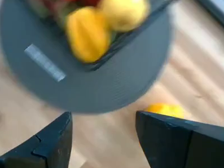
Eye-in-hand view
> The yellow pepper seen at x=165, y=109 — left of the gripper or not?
no
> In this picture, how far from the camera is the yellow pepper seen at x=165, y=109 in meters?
about 0.324 m
